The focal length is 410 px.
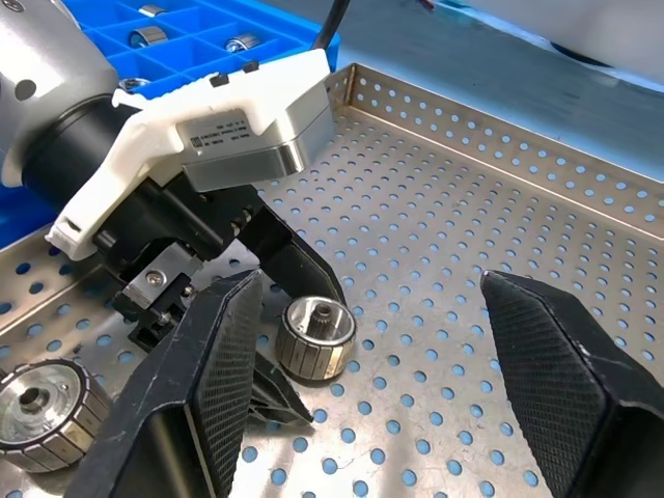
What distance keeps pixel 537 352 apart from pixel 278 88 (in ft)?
0.290

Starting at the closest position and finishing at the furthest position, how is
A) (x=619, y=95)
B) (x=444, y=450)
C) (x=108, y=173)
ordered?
(x=108, y=173) → (x=444, y=450) → (x=619, y=95)

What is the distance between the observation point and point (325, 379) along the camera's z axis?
193 millimetres

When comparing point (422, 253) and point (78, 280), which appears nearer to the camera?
point (78, 280)

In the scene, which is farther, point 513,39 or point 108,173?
point 513,39

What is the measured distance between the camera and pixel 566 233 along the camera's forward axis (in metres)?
0.289

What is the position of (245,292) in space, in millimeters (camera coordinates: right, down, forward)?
(-17, 10, 89)

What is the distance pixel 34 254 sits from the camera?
0.624ft

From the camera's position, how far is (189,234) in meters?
0.153

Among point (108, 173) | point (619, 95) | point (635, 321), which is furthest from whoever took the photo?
point (619, 95)

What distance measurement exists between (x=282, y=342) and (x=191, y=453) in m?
0.127

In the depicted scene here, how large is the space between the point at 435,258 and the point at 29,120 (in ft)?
0.701

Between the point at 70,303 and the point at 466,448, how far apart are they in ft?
0.659

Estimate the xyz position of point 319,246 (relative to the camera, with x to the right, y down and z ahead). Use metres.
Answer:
(-0.002, -0.001, 0.252)

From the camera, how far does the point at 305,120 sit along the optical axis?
0.118 m

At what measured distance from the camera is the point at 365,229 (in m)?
0.268

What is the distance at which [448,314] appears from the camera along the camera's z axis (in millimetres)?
227

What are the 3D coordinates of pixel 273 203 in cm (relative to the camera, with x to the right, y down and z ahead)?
(-3.2, -2.9, 27.2)

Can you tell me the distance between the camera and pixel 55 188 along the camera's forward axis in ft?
0.492

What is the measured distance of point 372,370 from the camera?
7.81 inches

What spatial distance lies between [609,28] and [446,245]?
0.442 meters

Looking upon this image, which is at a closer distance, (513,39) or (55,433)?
(55,433)

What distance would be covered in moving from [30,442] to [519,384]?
148mm
